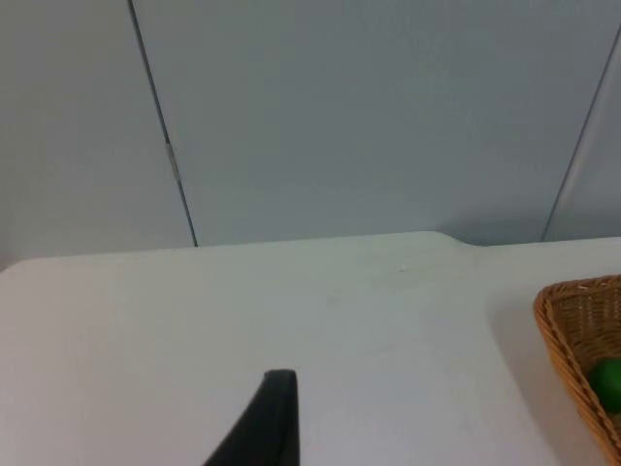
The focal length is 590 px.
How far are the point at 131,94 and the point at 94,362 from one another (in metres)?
0.252

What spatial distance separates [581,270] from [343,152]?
0.292 meters

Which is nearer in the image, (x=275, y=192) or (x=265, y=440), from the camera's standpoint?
(x=265, y=440)

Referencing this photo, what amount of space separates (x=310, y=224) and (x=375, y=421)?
9.30 inches

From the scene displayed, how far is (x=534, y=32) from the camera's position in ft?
1.692

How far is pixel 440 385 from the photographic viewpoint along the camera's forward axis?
548 millimetres

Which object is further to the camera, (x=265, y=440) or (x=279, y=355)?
(x=279, y=355)

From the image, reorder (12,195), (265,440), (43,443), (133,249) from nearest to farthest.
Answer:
(265,440) → (43,443) → (12,195) → (133,249)

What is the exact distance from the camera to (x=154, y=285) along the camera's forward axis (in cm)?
63.7

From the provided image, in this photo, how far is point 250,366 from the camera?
0.564 meters

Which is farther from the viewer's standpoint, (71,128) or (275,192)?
(275,192)

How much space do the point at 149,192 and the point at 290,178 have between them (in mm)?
143

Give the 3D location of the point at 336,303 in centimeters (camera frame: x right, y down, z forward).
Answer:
(2.3, 6.2, 61.8)

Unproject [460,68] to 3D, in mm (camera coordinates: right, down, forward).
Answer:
(130, -157, 535)

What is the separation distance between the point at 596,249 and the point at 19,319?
2.030ft

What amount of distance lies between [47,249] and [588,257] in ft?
1.944

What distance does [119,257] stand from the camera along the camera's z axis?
66.7 centimetres

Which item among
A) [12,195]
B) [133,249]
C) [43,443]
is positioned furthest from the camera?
[133,249]

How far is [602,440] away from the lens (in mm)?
454

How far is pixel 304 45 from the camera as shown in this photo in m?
0.502

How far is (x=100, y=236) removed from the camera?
0.645 m

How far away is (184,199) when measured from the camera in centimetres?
62.2

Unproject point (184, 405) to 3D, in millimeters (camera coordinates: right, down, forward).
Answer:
(-116, 145, 536)
